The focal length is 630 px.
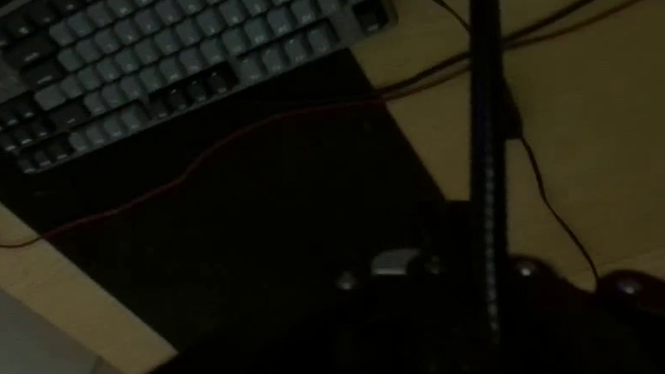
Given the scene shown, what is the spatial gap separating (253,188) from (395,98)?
0.164m

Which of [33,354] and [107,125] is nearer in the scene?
[107,125]

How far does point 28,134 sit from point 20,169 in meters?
0.074

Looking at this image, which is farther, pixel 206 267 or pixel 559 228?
pixel 206 267

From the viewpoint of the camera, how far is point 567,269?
616 mm

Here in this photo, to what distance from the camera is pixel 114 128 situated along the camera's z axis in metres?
0.511

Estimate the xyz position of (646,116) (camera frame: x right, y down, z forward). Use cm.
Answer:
(24.8, -5.6, 49.2)

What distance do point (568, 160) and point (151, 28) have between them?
0.352 metres

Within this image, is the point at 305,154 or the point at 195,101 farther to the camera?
the point at 305,154

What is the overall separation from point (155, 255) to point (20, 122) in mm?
200

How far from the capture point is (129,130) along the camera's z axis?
51.8 cm

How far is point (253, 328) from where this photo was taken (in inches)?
4.21

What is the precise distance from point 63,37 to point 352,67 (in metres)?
0.218

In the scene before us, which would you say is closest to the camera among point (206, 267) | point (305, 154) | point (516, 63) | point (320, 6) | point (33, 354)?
point (320, 6)

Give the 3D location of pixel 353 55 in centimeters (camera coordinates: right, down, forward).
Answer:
(1.6, -10.2, 48.1)

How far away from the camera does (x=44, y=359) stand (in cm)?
111.7

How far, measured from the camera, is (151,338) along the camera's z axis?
0.777m

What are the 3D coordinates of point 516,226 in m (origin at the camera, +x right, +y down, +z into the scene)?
(0.172, 0.037, 0.585)

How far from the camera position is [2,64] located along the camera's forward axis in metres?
0.490

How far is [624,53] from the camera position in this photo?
1.501ft

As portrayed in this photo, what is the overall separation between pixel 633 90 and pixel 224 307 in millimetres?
472

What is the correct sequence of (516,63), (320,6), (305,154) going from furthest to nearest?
(305,154), (516,63), (320,6)

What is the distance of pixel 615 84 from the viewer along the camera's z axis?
47.6 centimetres
